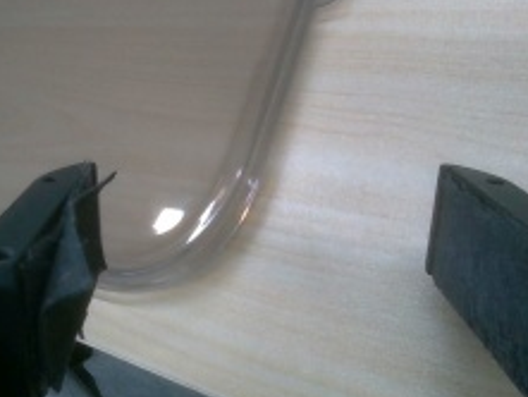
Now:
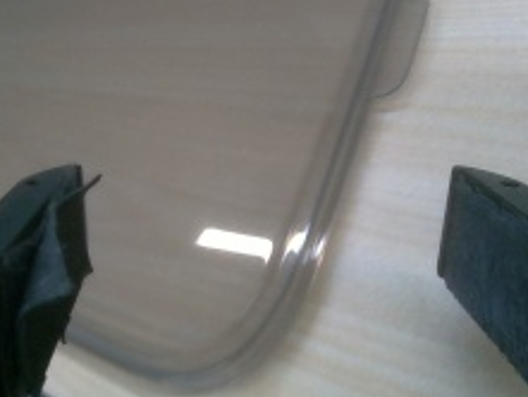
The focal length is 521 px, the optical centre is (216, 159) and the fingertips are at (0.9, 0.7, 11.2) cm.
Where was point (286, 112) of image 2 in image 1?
[233, 28]
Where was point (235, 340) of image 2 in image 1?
[186, 237]
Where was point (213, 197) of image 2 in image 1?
[161, 112]
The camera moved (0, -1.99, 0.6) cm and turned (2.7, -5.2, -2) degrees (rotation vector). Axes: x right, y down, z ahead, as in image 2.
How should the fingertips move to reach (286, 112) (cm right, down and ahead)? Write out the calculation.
In image 1: (233, 28)
Lens distortion: small
With the camera's turn undone = (233, 28) rotated by (-2.7, 5.2, 2) degrees = (284, 54)
Parallax in y = 54 - 112 = -58 px
Pixels from centre = 54 - 159 = -105 px
Depth = (focal length × move down - pixels from centre × move ahead) / parallax = (521 × (-1.99) - (-105) × 0.6) / (-58) = (-1036.79 - (-63)) / (-58) = -973.79 / (-58) = 16.8 cm
Right of the camera = (x - centre x) × depth / focal length = (286 - 216) × 16.8 / 521 = 2.3 cm
Down from the camera = (y - centre y) × depth / focal length = (112 - 159) × 16.8 / 521 = -1.5 cm
Offset = (right, down, depth) - fingertips = (2.3, -1.5, 16.8) - (0.9, 0.7, 11.2) = (1.4, -2.2, 5.6) cm
Between the fingers? no
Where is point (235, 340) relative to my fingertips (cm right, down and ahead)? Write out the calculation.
In image 1: (186, 237)
Lens distortion: small
With the camera's turn undone = (186, 237) rotated by (-2.7, 5.2, 2) degrees = (230, 262)
Parallax in y = 262 - 340 = -78 px
Pixels from centre = 262 - 159 = 103 px
Depth = (focal length × move down - pixels from centre × move ahead) / parallax = (521 × (-1.99) - 103 × 0.6) / (-78) = (-1036.79 - 61.8) / (-78) = -1098.59 / (-78) = 14.1 cm
Right of the camera = (x - centre x) × depth / focal length = (235 - 216) × 14.1 / 521 = 0.5 cm
Down from the camera = (y - centre y) × depth / focal length = (340 - 159) × 14.1 / 521 = 4.9 cm
Offset = (right, down, depth) - fingertips = (0.5, 4.9, 14.1) - (0.9, 0.7, 11.2) = (-0.4, 4.2, 2.9) cm
Between the fingers? no
